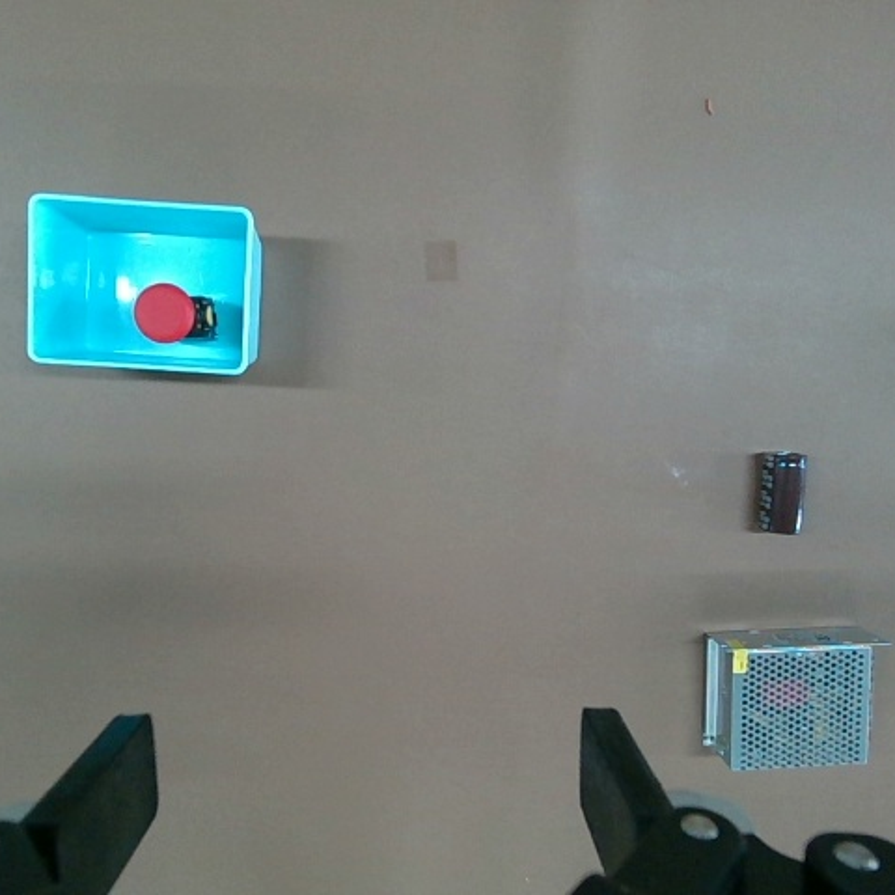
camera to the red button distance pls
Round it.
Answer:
around 18 inches
